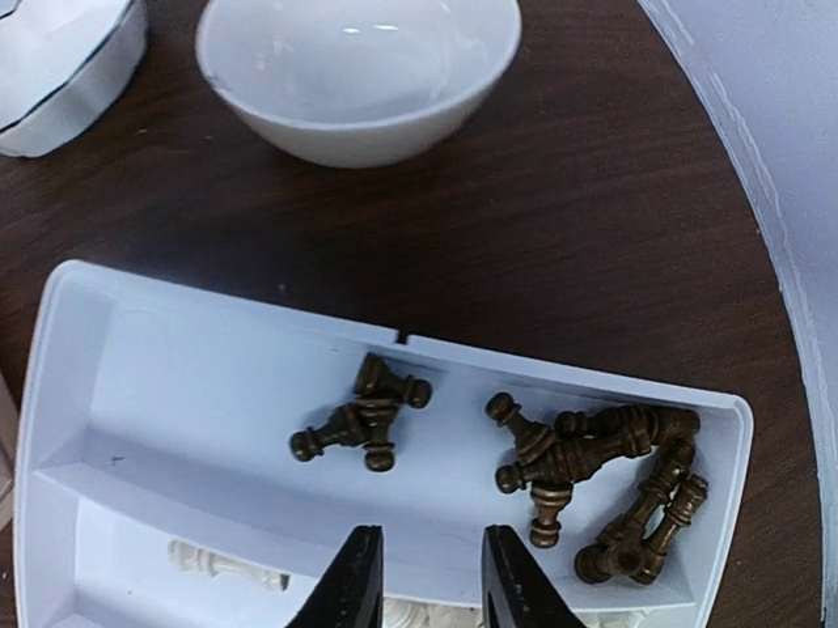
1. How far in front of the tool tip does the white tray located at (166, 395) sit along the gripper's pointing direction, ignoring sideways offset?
That'd be 6.7 cm.
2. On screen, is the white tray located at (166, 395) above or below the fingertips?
The white tray located at (166, 395) appears above the fingertips in the shot.
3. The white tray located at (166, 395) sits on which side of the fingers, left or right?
Left.
